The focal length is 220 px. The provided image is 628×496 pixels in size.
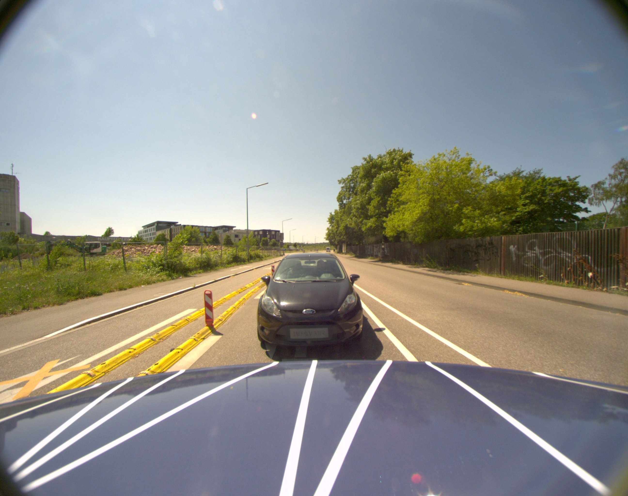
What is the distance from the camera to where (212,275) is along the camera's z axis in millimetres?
14045

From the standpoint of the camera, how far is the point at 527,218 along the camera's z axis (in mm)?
47679

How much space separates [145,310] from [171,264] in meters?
6.72

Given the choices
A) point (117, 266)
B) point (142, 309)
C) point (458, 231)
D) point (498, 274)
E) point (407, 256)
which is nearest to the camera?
point (142, 309)

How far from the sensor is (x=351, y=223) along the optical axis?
25.9m

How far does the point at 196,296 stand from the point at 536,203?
62.9 meters

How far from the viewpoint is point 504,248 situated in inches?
428

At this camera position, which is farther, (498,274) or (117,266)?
(117,266)

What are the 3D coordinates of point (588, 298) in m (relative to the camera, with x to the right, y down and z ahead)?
(8.47, 1.49, 6.83)

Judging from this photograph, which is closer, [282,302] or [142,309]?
[282,302]

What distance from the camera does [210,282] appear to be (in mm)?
11213

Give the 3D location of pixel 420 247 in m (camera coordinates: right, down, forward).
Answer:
(8.68, -0.26, 18.16)

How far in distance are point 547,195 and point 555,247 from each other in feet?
170

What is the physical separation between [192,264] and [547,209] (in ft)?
206

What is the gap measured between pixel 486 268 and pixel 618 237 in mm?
5059

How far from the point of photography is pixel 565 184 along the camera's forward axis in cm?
4371

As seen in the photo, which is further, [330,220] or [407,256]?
[330,220]

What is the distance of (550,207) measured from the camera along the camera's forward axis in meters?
43.9

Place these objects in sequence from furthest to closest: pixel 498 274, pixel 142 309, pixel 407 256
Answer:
pixel 407 256, pixel 498 274, pixel 142 309

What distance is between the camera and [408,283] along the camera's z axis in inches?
415

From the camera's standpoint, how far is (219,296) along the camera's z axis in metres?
8.07

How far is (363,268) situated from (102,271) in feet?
57.2

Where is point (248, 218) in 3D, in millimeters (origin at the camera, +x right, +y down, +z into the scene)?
(-7388, -3500, 24432)
